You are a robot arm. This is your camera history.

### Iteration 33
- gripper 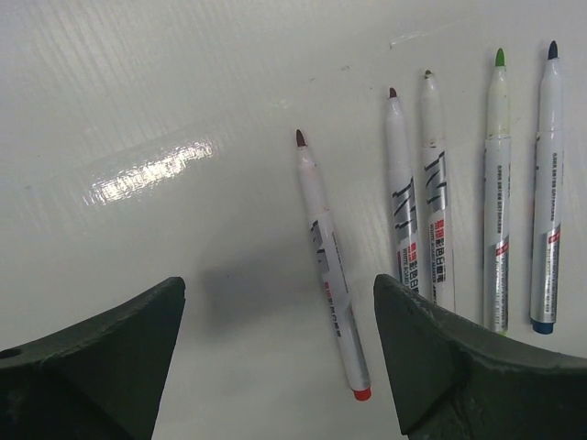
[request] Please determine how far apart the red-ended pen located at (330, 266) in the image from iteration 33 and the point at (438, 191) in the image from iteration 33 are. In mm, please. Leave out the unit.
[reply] 57

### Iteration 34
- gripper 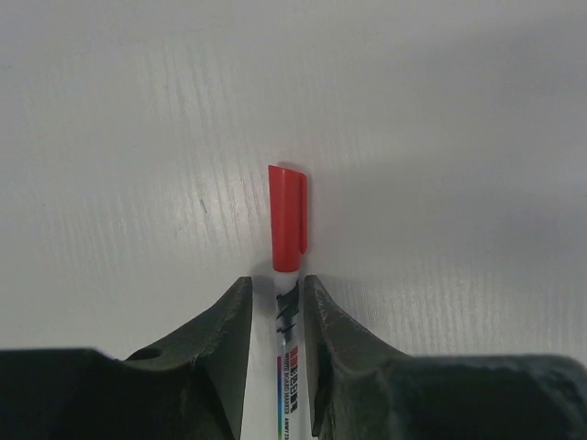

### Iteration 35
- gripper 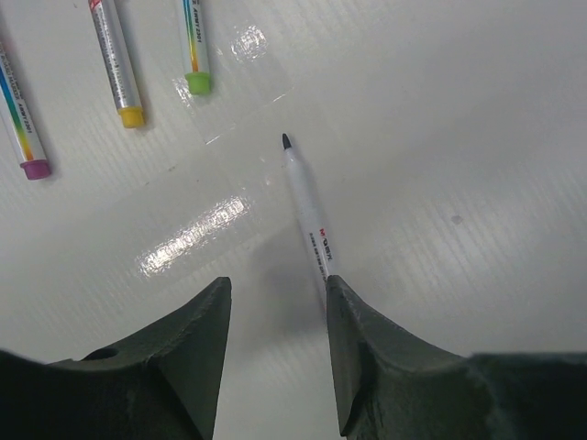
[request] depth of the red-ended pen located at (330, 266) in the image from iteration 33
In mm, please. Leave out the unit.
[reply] 162
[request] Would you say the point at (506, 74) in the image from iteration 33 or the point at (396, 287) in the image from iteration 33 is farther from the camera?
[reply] point at (506, 74) in the image from iteration 33
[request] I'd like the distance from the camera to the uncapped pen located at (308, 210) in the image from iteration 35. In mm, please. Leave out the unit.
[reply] 167
